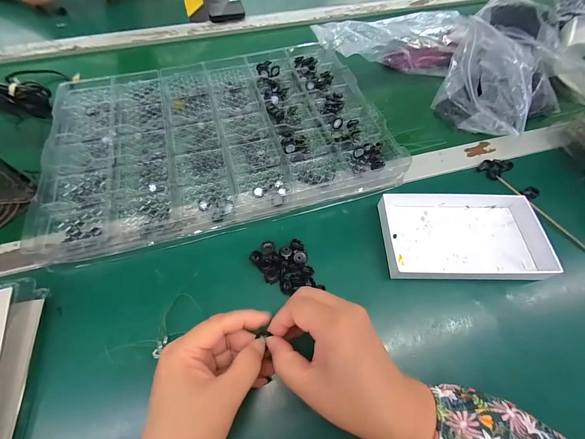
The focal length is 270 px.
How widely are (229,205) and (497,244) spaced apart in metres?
0.327

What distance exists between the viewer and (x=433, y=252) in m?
0.321

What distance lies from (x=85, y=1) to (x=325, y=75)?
0.616 meters

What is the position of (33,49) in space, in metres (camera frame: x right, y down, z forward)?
(-0.502, -0.329, 0.528)

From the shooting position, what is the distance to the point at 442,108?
0.452 m

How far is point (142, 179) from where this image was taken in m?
0.351

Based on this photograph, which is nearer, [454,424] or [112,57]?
[454,424]

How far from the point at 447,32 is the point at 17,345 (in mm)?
775

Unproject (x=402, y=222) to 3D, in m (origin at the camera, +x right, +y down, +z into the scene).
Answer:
(0.137, 0.003, 0.338)

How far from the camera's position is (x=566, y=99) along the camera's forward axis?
467 millimetres

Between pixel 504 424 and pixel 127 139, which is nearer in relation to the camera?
pixel 504 424

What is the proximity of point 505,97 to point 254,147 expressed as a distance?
374 millimetres

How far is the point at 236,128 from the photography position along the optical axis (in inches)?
15.80

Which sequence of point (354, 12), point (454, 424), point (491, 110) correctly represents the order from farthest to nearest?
point (354, 12) > point (491, 110) > point (454, 424)

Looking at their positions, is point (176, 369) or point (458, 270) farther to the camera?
point (458, 270)

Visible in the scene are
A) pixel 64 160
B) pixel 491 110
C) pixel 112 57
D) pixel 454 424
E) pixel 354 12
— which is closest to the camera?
pixel 454 424

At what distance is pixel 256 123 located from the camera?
414 mm

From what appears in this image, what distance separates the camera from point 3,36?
805 mm

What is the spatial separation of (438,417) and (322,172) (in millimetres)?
268

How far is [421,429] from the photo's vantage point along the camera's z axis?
0.584 feet

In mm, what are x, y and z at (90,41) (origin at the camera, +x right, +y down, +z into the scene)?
(-400, -351, 538)

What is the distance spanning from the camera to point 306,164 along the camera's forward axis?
0.362m

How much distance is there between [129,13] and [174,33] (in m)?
0.260
